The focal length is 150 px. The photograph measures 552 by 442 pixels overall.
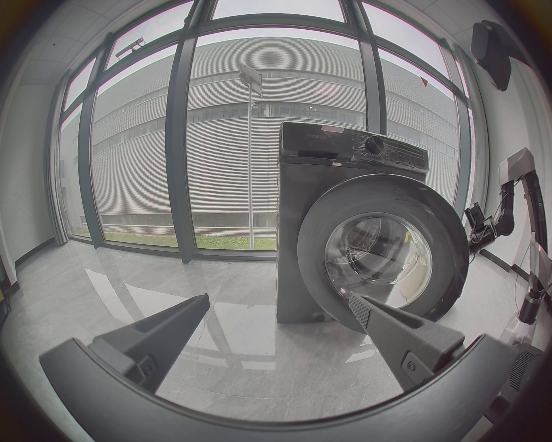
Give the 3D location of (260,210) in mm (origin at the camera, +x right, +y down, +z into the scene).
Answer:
(-112, -76, 1131)

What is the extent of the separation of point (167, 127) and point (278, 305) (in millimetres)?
1275

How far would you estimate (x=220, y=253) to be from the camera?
1.189 meters

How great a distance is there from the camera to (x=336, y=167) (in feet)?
1.346

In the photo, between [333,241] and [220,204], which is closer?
[333,241]

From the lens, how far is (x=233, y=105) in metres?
0.887

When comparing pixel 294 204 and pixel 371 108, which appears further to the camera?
pixel 371 108

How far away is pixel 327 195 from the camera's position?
1.347 ft

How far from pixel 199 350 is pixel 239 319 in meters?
0.243

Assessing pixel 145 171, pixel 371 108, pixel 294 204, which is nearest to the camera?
pixel 294 204

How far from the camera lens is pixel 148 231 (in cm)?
118.2

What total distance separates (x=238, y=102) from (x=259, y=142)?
13.63 inches

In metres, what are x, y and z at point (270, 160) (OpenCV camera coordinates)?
(-0.039, -0.429, 1.016)

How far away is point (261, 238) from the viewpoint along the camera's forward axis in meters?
1.198

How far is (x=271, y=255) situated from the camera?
119.3cm

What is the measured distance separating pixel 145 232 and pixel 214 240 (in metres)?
0.780

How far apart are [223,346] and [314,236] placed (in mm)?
610

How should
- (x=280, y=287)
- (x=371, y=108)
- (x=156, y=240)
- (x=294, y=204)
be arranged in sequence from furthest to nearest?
(x=156, y=240) > (x=371, y=108) > (x=280, y=287) > (x=294, y=204)

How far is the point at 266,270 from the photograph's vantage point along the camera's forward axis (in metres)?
1.065

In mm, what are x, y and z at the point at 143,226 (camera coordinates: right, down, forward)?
(-1290, 60, 1169)

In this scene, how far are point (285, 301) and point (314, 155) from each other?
55.5cm

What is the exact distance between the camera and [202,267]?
1.076 metres

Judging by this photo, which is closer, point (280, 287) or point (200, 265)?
point (280, 287)
